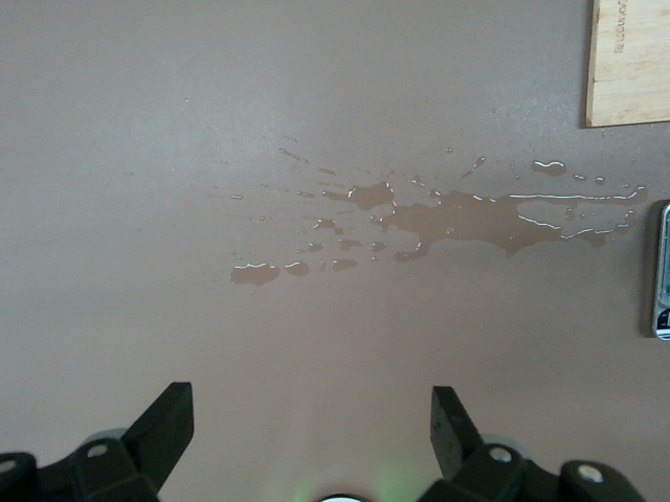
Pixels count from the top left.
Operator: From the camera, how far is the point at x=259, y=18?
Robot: The camera is 51.6 cm from the point at x=259, y=18.
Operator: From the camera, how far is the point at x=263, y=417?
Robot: The camera is 66.3 cm from the point at x=263, y=417.
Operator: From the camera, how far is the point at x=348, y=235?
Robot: The camera is 58.1 cm from the point at x=348, y=235.
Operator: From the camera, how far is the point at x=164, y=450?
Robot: The camera is 12.9 cm from the point at x=164, y=450.
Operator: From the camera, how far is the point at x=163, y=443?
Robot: The camera is 12.8 cm from the point at x=163, y=443.
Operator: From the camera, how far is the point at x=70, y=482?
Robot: The camera is 9.8 cm from the point at x=70, y=482.
